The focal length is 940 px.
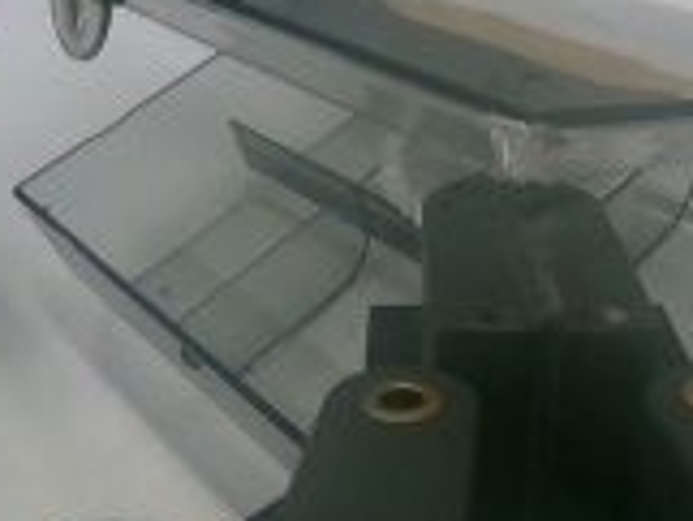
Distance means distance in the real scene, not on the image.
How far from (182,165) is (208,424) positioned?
80mm

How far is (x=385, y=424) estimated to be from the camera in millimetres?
70

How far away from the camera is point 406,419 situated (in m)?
0.07

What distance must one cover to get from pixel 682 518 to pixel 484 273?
3.1 centimetres

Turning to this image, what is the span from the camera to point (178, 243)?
0.925 ft

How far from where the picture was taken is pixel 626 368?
0.08 metres

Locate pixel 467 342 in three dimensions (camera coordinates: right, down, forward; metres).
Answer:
(0.011, 0.007, 0.080)

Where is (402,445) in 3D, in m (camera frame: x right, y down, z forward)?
(0.004, 0.013, 0.067)

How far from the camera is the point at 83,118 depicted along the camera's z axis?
1.192 feet

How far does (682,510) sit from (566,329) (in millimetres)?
19

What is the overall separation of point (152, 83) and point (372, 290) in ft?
0.55

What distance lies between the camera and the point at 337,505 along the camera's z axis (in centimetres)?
6.1

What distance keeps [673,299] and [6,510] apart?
165 millimetres

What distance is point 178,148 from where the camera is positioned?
269 mm

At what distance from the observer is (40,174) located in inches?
9.74

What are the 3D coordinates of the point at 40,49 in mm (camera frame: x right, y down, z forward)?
(-132, -92, 424)

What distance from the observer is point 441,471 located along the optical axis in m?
0.06
